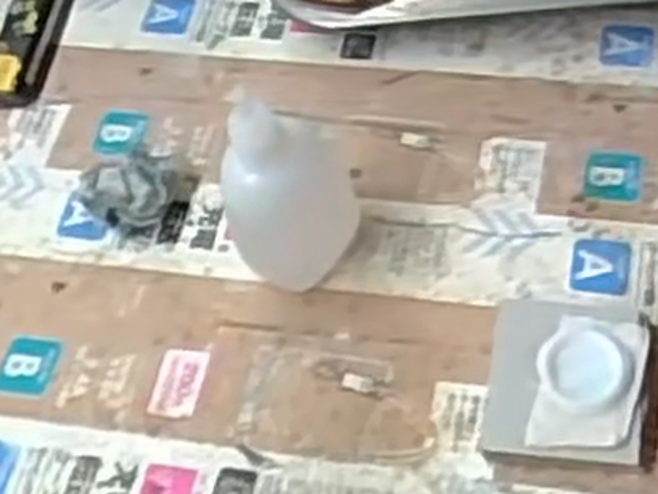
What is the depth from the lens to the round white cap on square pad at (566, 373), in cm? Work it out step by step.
Edges: (487, 383), (647, 383)
Physical size across the view ≈ 5.1 cm
Size in the image = 647 − 487 = 160 px
Focal length ≈ 1190 px
Distance from the camera = focal length × physical size / size in the image = 1190 × 5.1 / 160 = 37.9 cm
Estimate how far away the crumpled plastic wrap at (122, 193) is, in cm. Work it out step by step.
Edges: (77, 193), (178, 193)
Physical size across the view ≈ 3.7 cm
Size in the image = 178 − 77 = 101 px
Distance from the camera = focal length × physical size / size in the image = 1190 × 3.7 / 101 = 43.6 cm
